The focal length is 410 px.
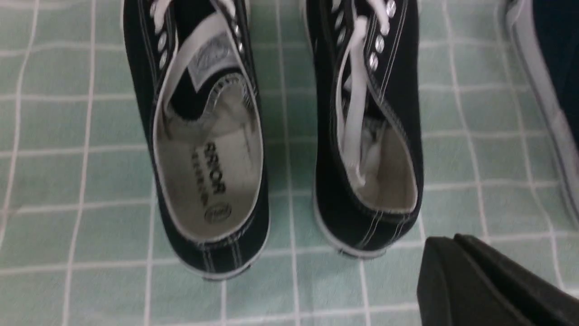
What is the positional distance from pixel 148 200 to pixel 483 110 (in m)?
0.266

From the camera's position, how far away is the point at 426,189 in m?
0.304

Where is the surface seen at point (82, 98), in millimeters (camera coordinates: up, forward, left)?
(52, 306, 156)

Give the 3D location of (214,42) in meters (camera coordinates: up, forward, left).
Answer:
(0.071, 0.230, 0.043)

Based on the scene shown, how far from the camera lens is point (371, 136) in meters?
0.251

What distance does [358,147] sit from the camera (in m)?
0.244

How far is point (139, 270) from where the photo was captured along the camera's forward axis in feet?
0.887

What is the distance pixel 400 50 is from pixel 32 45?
0.274m

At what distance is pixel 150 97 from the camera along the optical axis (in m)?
0.244

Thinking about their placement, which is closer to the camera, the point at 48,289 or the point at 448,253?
the point at 448,253

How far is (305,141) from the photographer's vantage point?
30.8 cm

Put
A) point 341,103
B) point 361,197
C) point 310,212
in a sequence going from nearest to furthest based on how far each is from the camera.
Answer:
point 361,197, point 341,103, point 310,212

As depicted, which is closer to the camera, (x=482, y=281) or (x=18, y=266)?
(x=482, y=281)

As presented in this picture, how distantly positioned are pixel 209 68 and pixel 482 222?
0.719ft

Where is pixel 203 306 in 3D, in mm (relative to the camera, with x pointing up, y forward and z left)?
(-90, 265, 57)

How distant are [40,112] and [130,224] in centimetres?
10.9

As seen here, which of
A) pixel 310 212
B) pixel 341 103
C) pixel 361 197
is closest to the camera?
pixel 361 197

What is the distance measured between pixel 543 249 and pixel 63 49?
0.386 metres

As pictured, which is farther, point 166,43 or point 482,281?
point 166,43

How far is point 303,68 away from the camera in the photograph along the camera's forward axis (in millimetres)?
326

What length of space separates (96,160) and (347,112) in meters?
0.181

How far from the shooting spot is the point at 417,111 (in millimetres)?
270

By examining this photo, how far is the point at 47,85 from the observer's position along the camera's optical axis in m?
0.306
